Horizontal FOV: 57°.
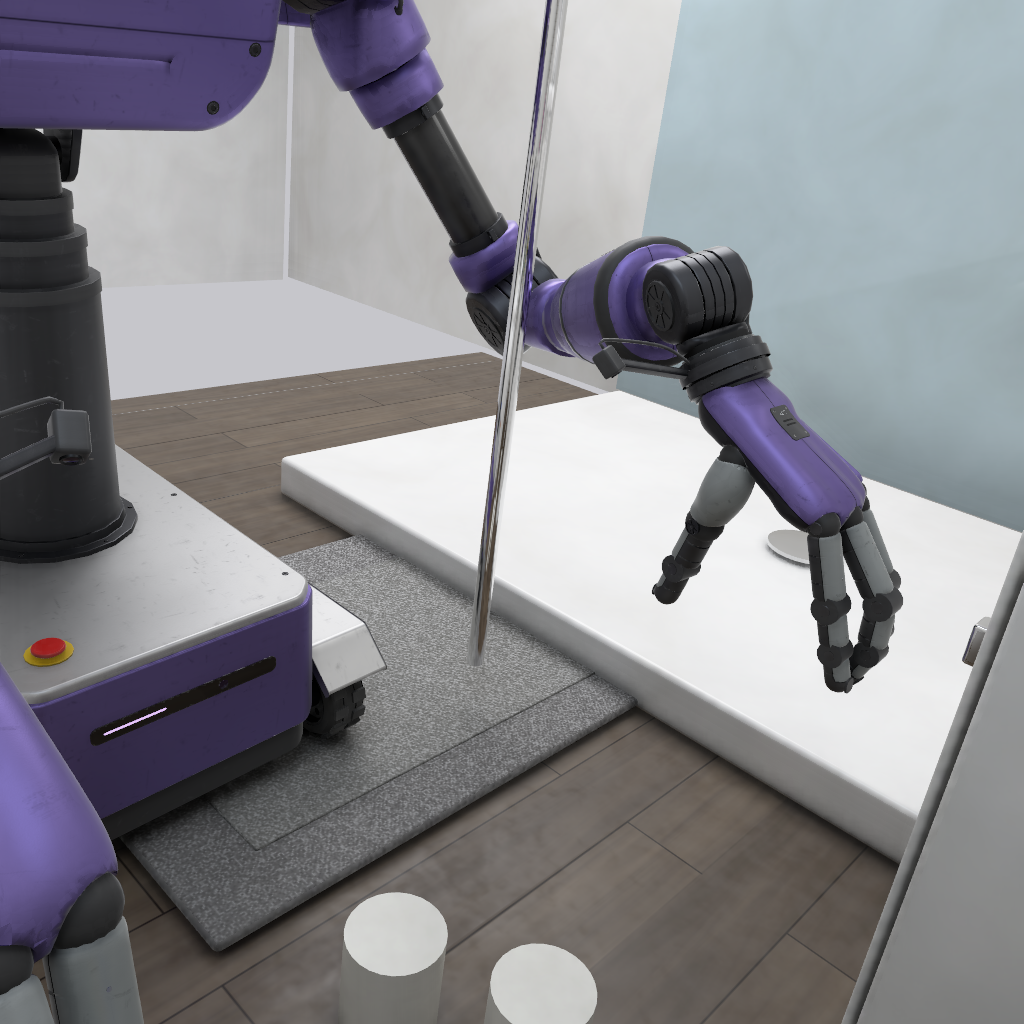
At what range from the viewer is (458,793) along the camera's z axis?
4.121ft

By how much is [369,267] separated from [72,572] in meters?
3.044

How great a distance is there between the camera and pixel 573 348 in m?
1.126

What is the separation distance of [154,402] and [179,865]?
1755 mm

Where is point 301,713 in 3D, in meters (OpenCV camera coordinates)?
(-0.268, 0.257, 1.206)

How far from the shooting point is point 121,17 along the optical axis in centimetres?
91.8

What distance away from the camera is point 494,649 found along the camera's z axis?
62.61 inches

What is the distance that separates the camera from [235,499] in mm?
2069

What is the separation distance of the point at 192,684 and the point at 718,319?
0.690m

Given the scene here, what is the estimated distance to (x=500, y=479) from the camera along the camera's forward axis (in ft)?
4.252

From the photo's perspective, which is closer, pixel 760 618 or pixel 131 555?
pixel 131 555

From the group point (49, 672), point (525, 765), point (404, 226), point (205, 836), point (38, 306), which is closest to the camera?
point (49, 672)

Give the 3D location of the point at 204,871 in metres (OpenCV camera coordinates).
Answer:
(-0.352, 0.411, 1.083)

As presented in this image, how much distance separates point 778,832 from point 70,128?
1.205m

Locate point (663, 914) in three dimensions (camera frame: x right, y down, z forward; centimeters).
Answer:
(18.1, 48.2, 113.4)

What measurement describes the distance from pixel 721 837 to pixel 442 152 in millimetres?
974

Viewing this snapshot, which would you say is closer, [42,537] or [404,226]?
[42,537]

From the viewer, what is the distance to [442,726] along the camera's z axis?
1.380 meters

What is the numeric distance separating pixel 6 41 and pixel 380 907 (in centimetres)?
89.0

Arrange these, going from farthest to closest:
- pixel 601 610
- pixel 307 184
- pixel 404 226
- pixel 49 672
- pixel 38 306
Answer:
pixel 307 184
pixel 404 226
pixel 601 610
pixel 38 306
pixel 49 672

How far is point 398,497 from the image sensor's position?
1.960 meters

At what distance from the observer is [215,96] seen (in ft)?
3.395
